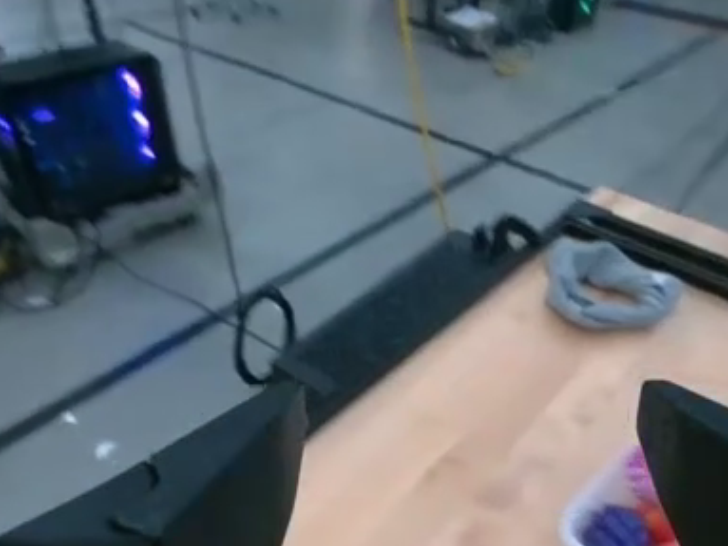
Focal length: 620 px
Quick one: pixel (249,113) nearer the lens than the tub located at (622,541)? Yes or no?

No.

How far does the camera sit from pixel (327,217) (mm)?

2547 millimeters.

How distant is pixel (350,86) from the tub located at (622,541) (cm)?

351.0 centimeters.

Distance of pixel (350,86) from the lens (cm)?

370.7 centimeters.

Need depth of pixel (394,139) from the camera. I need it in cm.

315.2 centimeters.

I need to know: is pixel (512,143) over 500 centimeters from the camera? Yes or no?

No.

